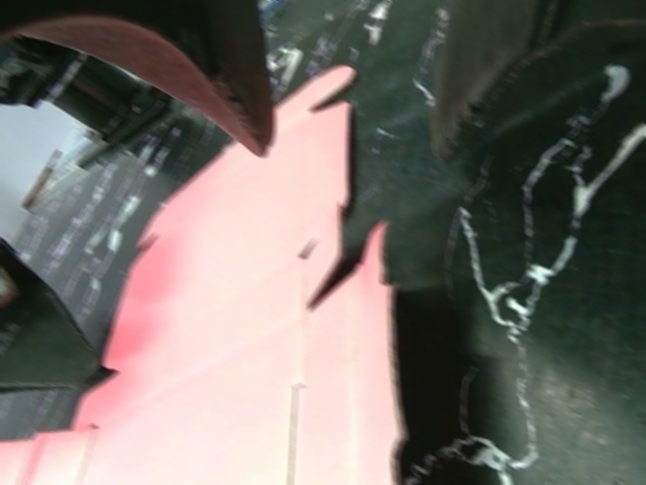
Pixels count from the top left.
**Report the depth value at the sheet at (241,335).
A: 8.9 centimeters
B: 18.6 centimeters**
B: 18.6 centimeters

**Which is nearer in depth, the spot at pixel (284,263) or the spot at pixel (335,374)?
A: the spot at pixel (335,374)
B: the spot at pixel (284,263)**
A: the spot at pixel (335,374)

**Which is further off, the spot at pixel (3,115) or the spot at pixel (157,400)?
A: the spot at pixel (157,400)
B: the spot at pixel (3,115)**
B: the spot at pixel (3,115)

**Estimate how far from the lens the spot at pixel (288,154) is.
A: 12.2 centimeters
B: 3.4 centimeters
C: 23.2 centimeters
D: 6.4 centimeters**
C: 23.2 centimeters

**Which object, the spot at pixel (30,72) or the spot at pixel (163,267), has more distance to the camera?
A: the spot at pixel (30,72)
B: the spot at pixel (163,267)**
A: the spot at pixel (30,72)

